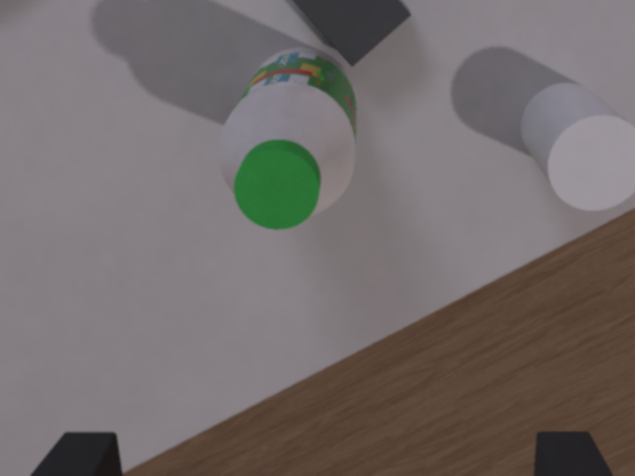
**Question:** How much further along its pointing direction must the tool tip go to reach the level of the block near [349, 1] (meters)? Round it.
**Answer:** 0.28 m forward.

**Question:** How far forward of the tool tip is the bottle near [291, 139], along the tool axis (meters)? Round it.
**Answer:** About 0.19 m, forward only.

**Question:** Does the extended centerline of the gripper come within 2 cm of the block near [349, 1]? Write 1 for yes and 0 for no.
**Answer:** 0

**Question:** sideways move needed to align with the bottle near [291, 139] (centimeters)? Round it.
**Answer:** It's 3 cm to the left.

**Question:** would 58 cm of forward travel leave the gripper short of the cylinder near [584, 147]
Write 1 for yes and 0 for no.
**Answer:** 0

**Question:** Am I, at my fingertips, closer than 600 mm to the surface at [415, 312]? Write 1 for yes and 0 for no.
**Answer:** 1

